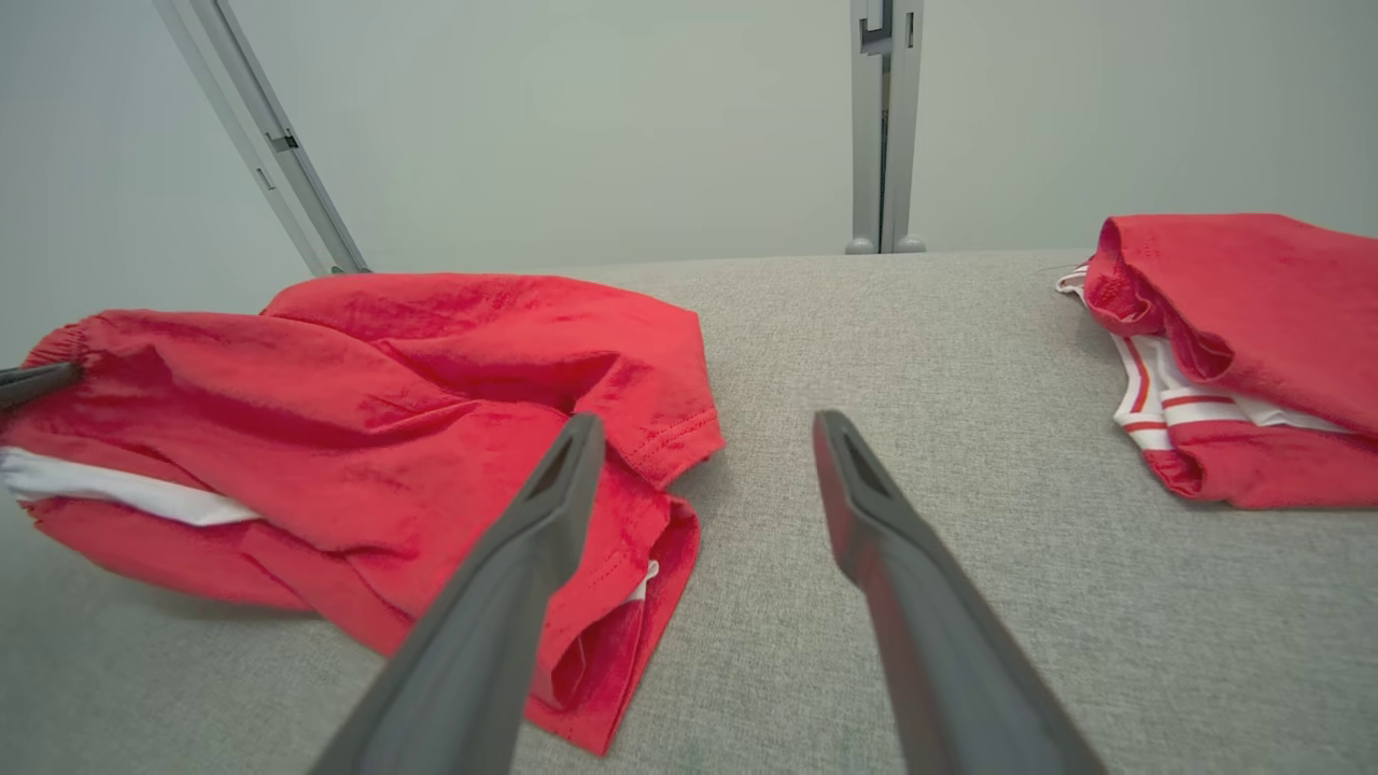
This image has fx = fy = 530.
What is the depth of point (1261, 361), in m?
0.183
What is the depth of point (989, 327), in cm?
29.7
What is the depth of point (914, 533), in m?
0.079
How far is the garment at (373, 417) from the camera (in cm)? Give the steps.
True size ≈ 17.3 cm
Endpoints: (301, 610), (428, 273)
Size in the image = √((428 - 301)² + (610 - 273)²) = 360 px
Distance = focal length · true size / size in the image = 530 · 17.3 / 360 = 25.5 cm
